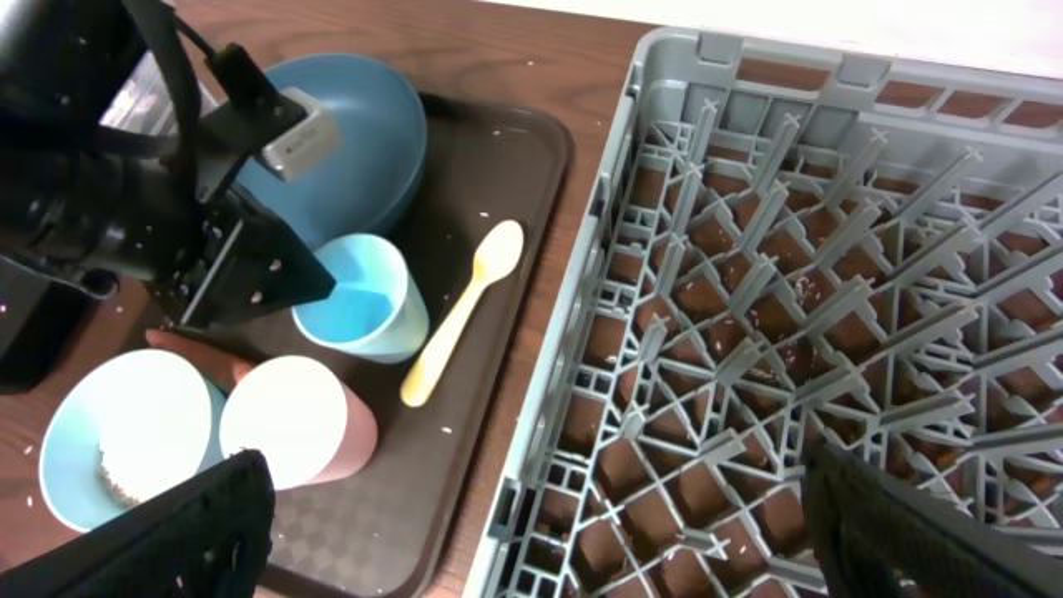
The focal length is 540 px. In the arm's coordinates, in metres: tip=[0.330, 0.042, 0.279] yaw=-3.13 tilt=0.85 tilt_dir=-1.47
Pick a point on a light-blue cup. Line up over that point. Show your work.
Light-blue cup: pixel (356, 314)
Spot straight below the gripper: (572, 525)
Error right in the image: about -0.146 m
Error up in the image: about 0.135 m
Image right, in the arm's axes = (cos(yaw), sin(yaw)) = (cos(-3.13), sin(-3.13)) = (-1.000, -0.012)
Image up, in the arm's axes = (-sin(yaw), cos(yaw)) = (0.012, -1.000)
Move = error right * image right + error up * image up = -0.146 * (-1.000, -0.012) + 0.135 * (0.012, -1.000) = (0.148, -0.133) m
New position = tip + move = (0.330, 0.042) + (0.148, -0.133) = (0.478, -0.091) m
Length of the move = sqrt(0.148^2 + (-0.133)^2) = 0.199 m
Already lined up (within 0.02 m)? 0.199 >= 0.02, so no
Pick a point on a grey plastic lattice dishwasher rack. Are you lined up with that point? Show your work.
Grey plastic lattice dishwasher rack: pixel (809, 296)
Spot straight below the gripper: (572, 525)
Error right in the image: about 0.175 m
Error up in the image: about 0.154 m
Image right, in the arm's axes = (cos(yaw), sin(yaw)) = (cos(-3.13), sin(-3.13)) = (-1.000, -0.012)
Image up, in the arm's axes = (-sin(yaw), cos(yaw)) = (0.012, -1.000)
Move = error right * image right + error up * image up = 0.175 * (-1.000, -0.012) + 0.154 * (0.012, -1.000) = (-0.173, -0.156) m
New position = tip + move = (0.330, 0.042) + (-0.173, -0.156) = (0.157, -0.114) m
Length of the move = sqrt((-0.173)^2 + (-0.156)^2) = 0.233 m
Lined up (within 0.02 m)? 0.233 >= 0.02, so no
